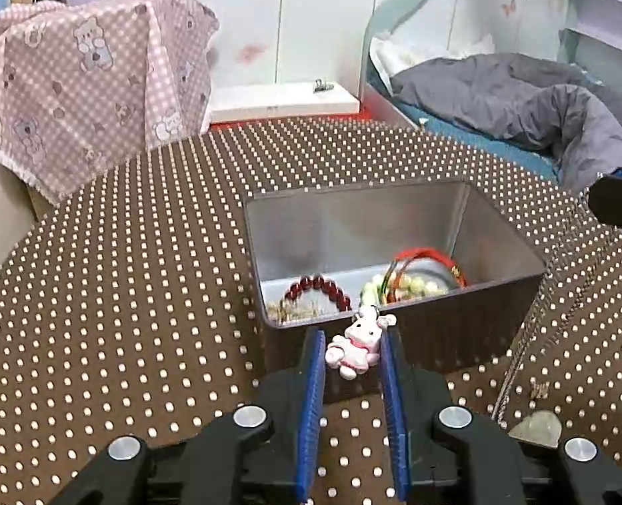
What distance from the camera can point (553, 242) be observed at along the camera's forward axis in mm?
307

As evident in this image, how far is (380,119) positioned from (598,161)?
3.058 ft

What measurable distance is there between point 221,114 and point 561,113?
108.7 cm

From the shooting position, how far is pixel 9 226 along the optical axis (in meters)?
0.850

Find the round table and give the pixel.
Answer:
[117,292]

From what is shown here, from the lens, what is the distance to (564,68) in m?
1.363

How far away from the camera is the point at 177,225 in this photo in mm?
308

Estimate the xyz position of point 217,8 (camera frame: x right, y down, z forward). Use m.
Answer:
(-0.382, -0.926, 1.356)

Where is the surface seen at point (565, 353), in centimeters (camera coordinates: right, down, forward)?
(15.7, 6.5, 21.7)

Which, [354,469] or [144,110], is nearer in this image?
[354,469]

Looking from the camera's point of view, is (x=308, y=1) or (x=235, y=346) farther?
(x=308, y=1)

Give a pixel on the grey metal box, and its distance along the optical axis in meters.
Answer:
(491, 232), 0.226 meters

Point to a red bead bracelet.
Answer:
(320, 286)

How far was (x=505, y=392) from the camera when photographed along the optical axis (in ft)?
0.649

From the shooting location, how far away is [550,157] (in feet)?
3.583

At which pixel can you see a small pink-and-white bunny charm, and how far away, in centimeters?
[359, 342], 12.5 centimeters

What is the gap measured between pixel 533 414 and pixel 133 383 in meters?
0.211

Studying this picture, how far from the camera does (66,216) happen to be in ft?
1.028

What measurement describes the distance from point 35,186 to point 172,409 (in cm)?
99.3

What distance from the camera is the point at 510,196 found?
0.365 meters

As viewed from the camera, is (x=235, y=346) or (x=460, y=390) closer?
(x=460, y=390)

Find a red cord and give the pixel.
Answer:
(427, 259)
